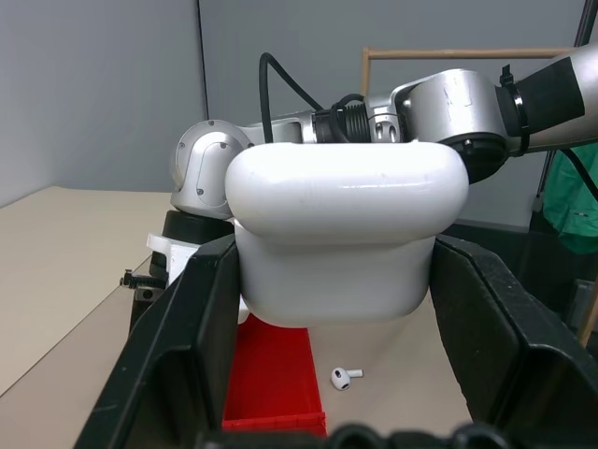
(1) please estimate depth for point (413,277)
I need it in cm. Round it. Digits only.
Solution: 9
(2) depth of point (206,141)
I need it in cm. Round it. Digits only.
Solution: 28
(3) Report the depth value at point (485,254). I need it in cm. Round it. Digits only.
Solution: 8
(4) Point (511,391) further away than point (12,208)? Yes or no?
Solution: no
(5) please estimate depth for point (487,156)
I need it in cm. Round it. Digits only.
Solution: 26
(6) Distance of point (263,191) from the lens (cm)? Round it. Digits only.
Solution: 7
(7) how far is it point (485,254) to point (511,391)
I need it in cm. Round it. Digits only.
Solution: 3
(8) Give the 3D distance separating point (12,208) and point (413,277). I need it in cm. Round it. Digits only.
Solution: 88
